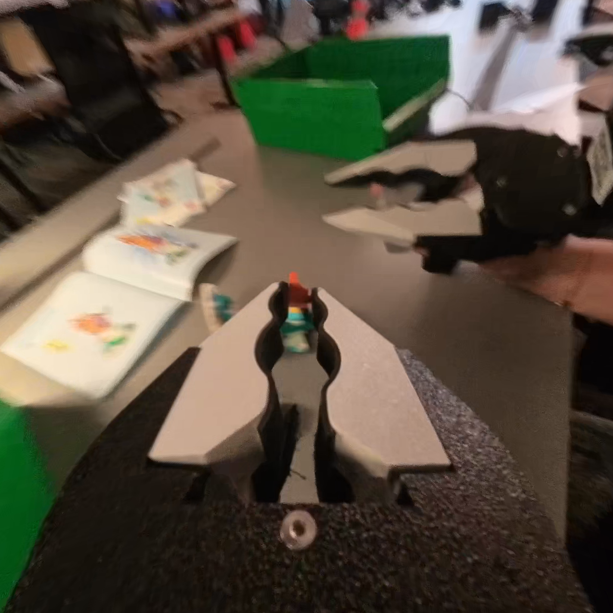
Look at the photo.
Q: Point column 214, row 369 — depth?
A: Roughly 3.4 inches.
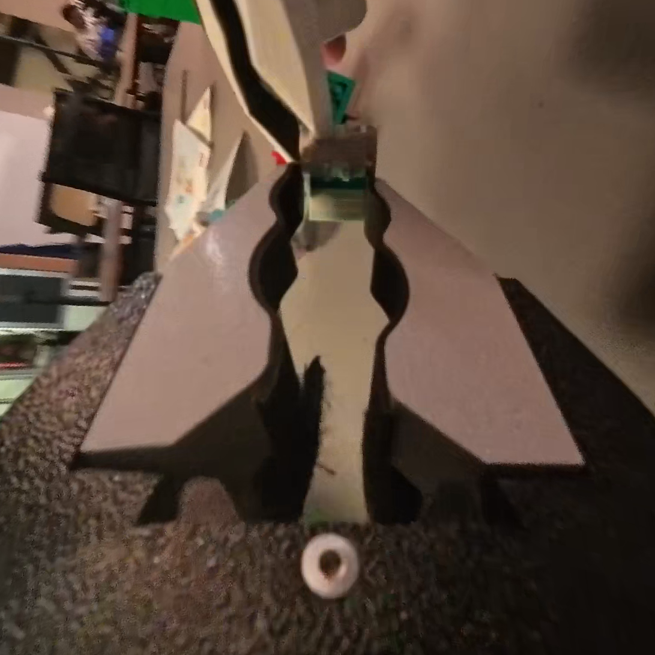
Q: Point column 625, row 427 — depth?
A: Roughly 2.8 inches.
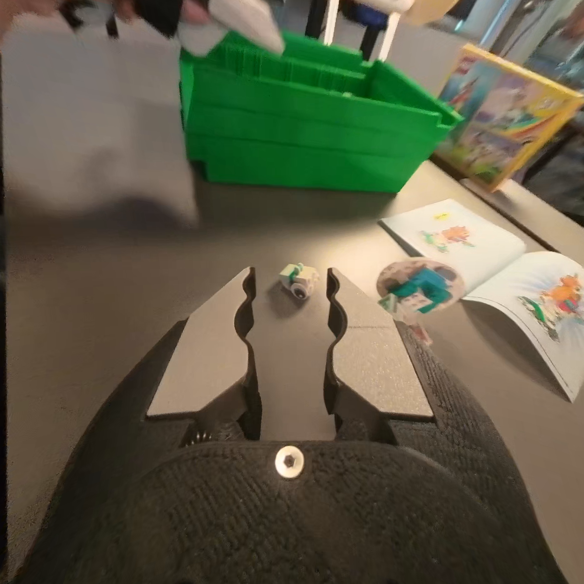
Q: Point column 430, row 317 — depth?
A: Roughly 9.1 inches.
